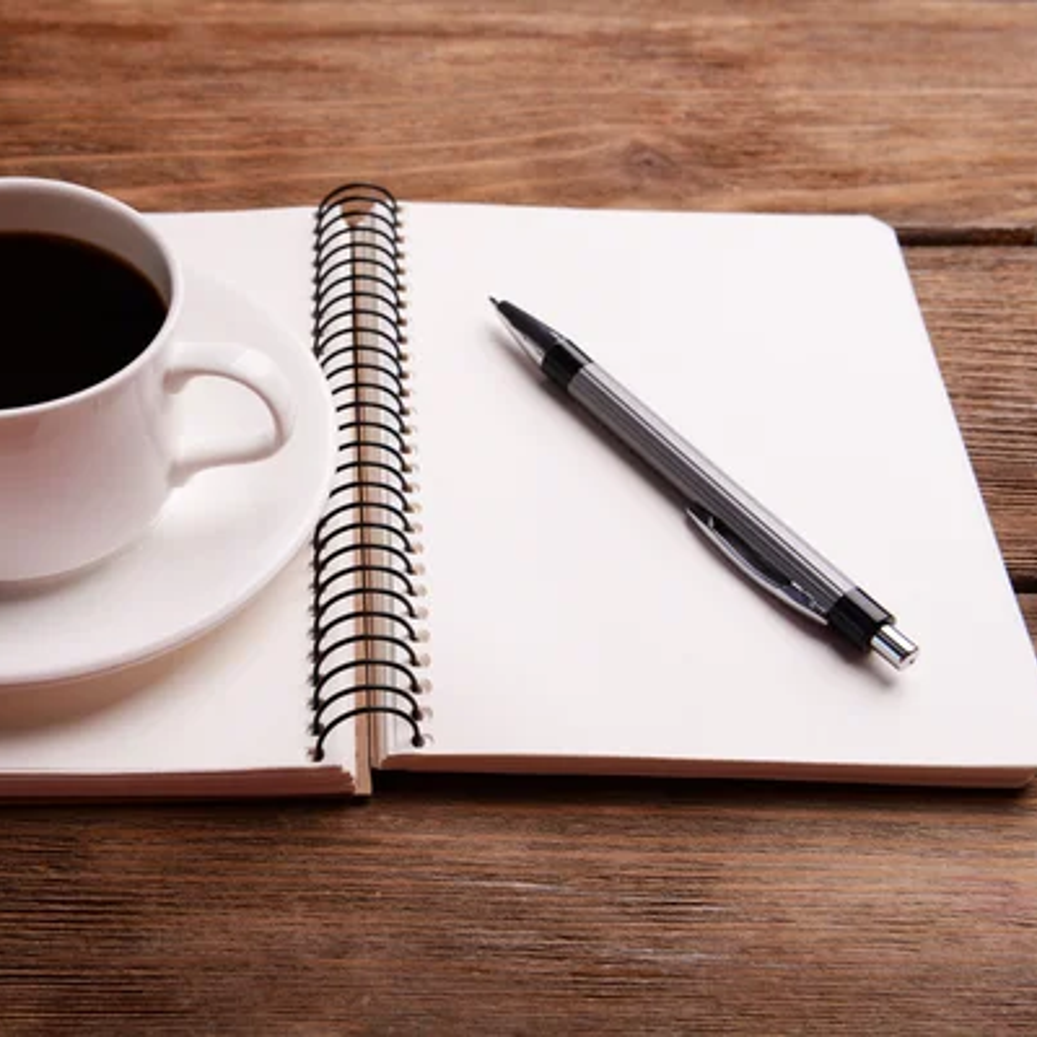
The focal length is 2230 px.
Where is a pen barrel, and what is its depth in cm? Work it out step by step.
Location: (706, 486)
Edges: (576, 374), (841, 597)
Span in the image = √((841 - 576)² + (597 - 374)²) = 346 px
Physical span ≈ 7.5 cm
Distance = focal length · physical span / span in the image = 2230 · 7.5 / 346 = 48.3 cm
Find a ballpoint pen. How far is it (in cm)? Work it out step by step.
Location: (714, 496)
Edges: (496, 304), (911, 662)
Span in the image = √((911 - 496)² + (662 - 304)²) = 548 px
Physical span ≈ 11.7 cm
Distance = focal length · physical span / span in the image = 2230 · 11.7 / 548 = 47.6 cm
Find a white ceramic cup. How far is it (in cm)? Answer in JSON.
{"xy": [32, 449], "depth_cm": 42.2}
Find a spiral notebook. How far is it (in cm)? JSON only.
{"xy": [504, 548], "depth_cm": 47.6}
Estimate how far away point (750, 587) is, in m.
0.47
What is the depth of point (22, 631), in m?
0.44
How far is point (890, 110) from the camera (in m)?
0.61
